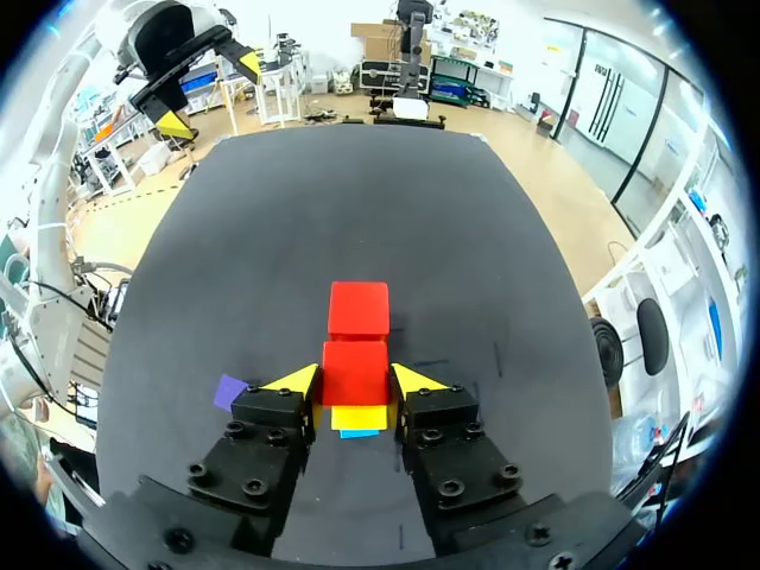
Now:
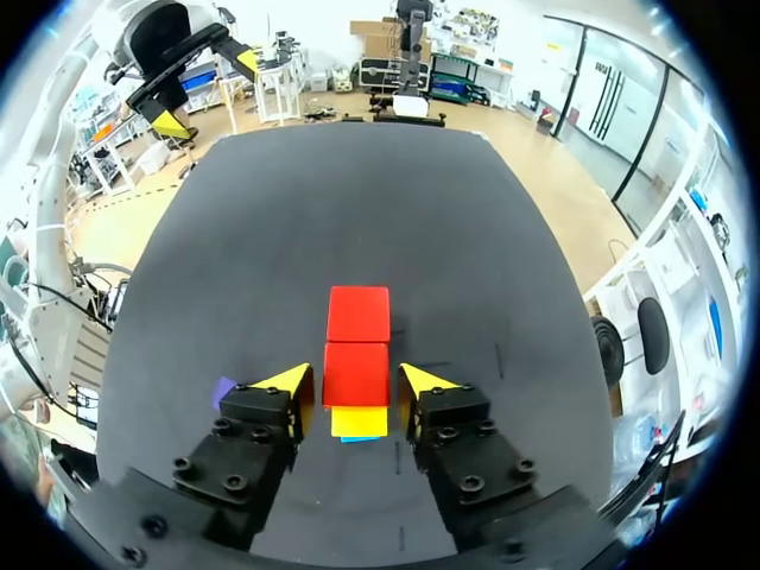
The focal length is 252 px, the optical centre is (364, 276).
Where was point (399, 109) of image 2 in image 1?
[399, 112]
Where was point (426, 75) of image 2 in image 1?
[426, 77]
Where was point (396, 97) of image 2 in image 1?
[396, 100]
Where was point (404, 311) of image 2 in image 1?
[403, 310]
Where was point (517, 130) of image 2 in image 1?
[516, 132]
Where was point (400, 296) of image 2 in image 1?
[400, 295]
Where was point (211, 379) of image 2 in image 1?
[213, 378]
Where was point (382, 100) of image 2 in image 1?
[383, 102]
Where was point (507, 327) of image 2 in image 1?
[506, 326]
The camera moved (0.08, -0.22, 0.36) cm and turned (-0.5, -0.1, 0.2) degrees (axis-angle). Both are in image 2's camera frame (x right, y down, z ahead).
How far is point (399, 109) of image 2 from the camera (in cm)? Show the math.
In image 1: (399, 112)
Lens distortion: too large to triangulate
Depth ≈ 201.9 cm
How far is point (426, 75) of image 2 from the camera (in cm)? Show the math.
In image 1: (426, 77)
Lens distortion: too large to triangulate
Depth ≈ 262.7 cm
